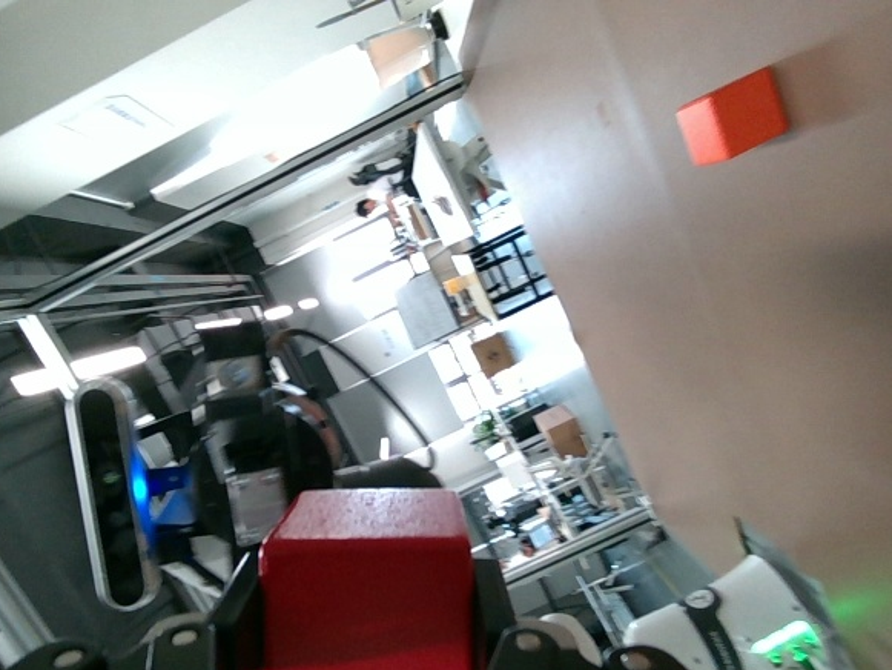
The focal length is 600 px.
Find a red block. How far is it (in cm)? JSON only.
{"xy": [742, 114], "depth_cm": 43.7}
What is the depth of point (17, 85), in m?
2.447
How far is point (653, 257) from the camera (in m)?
0.787
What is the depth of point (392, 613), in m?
0.134
